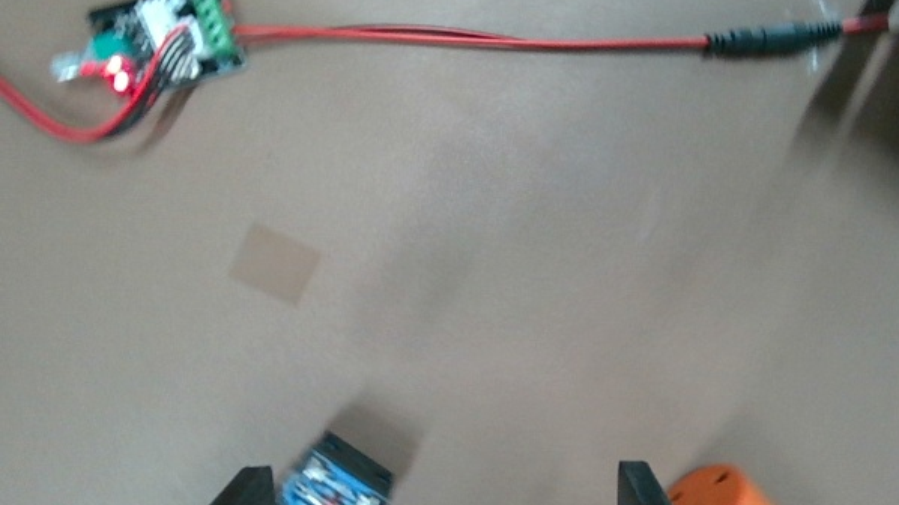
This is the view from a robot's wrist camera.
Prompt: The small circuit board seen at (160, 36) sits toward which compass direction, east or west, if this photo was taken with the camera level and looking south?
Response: east

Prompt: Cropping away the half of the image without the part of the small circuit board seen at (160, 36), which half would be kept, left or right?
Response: left

